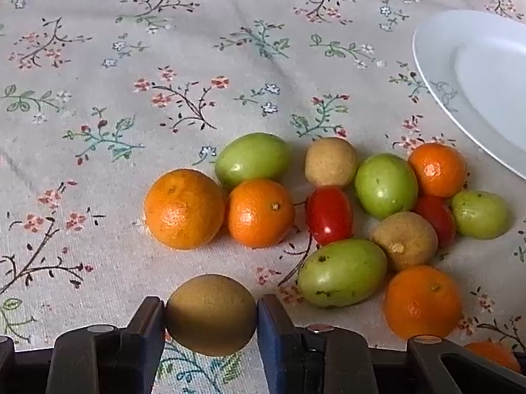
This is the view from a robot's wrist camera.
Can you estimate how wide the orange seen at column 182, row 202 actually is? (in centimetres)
~3.3 centimetres
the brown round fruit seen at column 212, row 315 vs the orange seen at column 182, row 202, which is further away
the orange
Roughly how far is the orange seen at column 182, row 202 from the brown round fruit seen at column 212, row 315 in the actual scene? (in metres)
~0.063 metres
